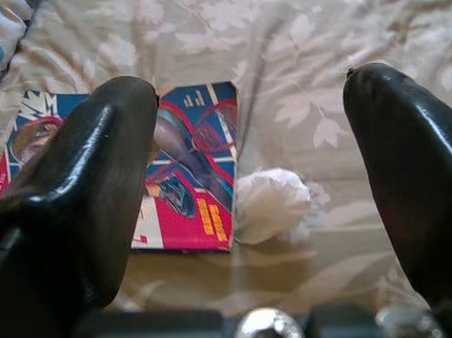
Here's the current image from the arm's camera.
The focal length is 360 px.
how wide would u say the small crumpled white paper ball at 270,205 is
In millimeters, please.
~60 mm.

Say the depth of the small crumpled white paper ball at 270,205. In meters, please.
~0.280 m.

